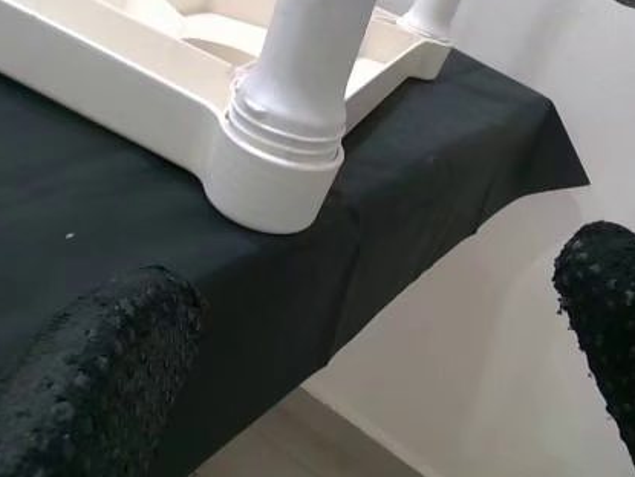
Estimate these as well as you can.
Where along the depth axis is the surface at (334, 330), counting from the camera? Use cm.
38.3 centimeters
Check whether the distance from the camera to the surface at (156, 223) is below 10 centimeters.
No
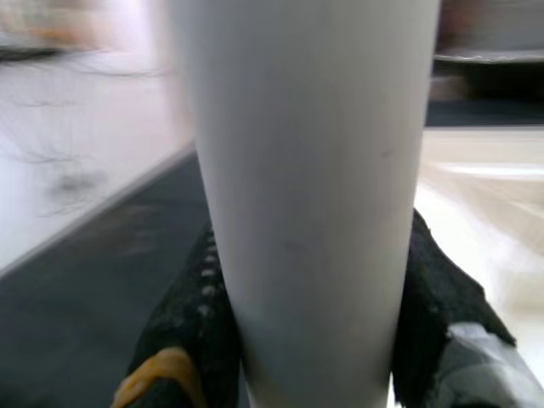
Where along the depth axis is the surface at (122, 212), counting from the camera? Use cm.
36.1 centimeters
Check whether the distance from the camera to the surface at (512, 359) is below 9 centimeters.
Yes
